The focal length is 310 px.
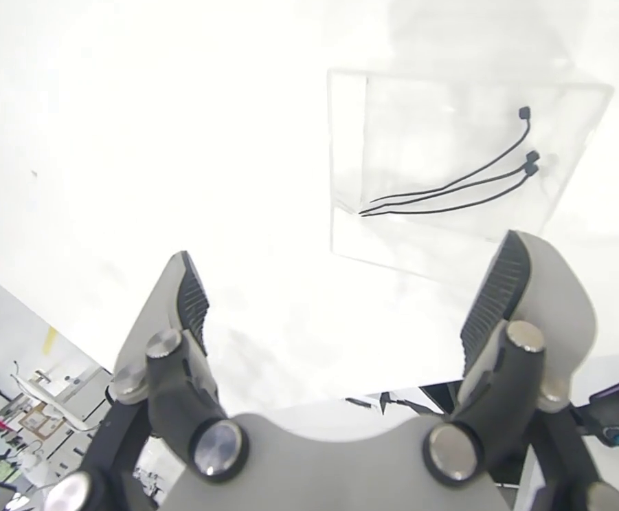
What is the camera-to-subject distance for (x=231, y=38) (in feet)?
0.525

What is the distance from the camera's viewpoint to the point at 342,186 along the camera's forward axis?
0.183 m

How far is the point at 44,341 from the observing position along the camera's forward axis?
3.584 m

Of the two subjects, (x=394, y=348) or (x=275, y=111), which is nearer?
(x=275, y=111)

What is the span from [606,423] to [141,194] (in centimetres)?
88.0

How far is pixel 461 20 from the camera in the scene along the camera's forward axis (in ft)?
0.360

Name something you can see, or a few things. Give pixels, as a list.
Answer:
- clear box [353,168]

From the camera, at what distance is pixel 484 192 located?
145 mm

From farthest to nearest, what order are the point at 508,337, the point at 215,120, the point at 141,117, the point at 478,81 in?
the point at 141,117, the point at 215,120, the point at 478,81, the point at 508,337

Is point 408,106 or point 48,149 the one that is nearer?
point 408,106

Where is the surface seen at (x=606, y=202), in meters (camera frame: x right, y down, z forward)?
(0.133, -0.024, 0.123)

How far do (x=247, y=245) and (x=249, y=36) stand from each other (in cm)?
15.2

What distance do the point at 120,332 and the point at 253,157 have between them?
0.472m

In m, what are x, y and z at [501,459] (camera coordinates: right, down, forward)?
(0.038, 0.039, 0.059)

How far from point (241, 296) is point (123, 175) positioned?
0.150 metres

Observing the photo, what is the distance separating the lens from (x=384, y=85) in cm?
13.8

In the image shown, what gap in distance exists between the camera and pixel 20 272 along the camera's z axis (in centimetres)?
58.7

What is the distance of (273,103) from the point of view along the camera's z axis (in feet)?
0.563
